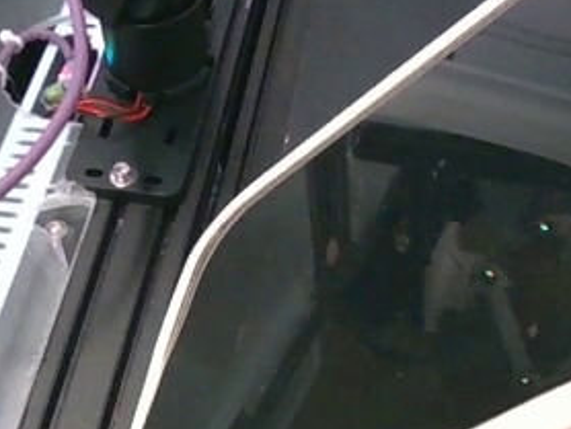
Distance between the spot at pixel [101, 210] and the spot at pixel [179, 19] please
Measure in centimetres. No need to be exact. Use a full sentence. The distance separating the spot at pixel [101, 210] and the spot at pixel [179, 19] is roughly 11 centimetres.
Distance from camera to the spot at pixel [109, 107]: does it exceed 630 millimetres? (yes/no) no
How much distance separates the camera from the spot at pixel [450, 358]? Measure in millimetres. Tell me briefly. The spot at pixel [450, 358] sits 74 millimetres from the camera.
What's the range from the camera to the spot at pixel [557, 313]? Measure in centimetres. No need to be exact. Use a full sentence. The spot at pixel [557, 313] lies at roughly 7 centimetres from the camera.
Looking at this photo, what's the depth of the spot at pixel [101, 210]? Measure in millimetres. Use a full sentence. From the viewpoint of this photo, the spot at pixel [101, 210] is 460 millimetres away.
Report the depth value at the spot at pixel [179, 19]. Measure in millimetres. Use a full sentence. Measured from the camera, the spot at pixel [179, 19] is 451 millimetres away.
